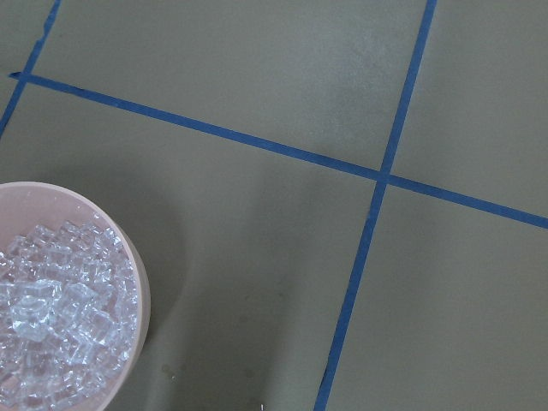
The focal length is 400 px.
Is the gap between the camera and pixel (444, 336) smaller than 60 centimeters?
Yep
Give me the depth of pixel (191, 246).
The depth of pixel (191, 246) is 39.2 centimeters.
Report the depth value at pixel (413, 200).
Pixel (413, 200) has a depth from the camera of 39.1 centimeters.
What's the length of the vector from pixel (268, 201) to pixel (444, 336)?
As the crow flies, pixel (268, 201) to pixel (444, 336) is 20.8 centimeters.
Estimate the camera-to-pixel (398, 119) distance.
The depth of pixel (398, 119) is 40.7 centimeters.
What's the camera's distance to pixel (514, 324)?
The camera is separated from pixel (514, 324) by 36.5 centimeters.
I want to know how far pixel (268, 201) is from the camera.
The depth of pixel (268, 201) is 39.7 centimeters.
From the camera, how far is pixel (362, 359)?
Along the camera's viewing axis, pixel (362, 359) is 36.5 centimeters out.
